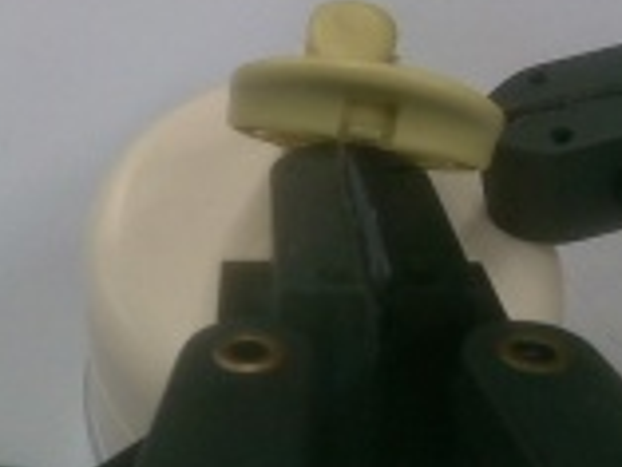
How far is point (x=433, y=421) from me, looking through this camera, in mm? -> 72 mm
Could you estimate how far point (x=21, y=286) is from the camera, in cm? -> 25.5 cm
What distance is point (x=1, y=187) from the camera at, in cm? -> 27.5 cm
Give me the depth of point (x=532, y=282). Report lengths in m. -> 0.129 m
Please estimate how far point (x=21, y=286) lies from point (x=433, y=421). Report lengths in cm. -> 20.7 cm
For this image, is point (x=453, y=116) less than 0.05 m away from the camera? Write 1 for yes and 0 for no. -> 0
